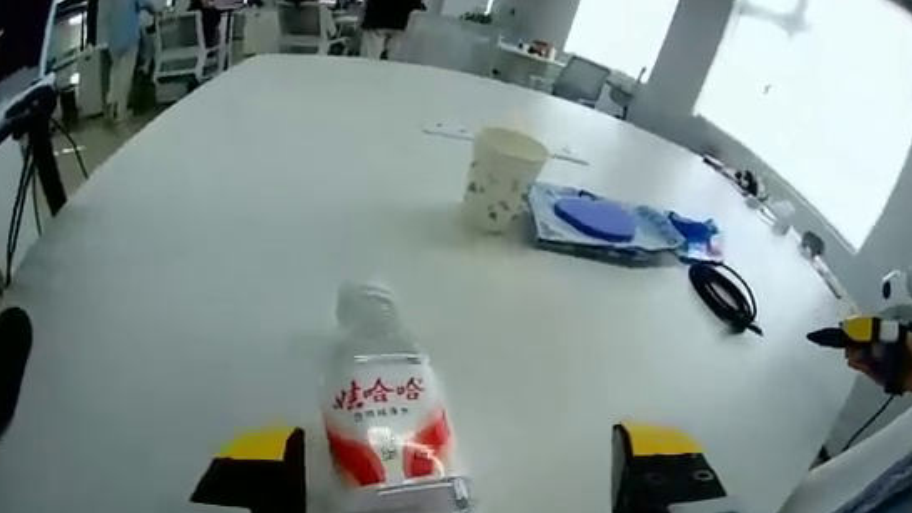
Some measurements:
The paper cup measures 5.2 cm across.
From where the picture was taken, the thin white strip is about 50.3 cm away.
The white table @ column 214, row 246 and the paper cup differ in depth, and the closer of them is the white table.
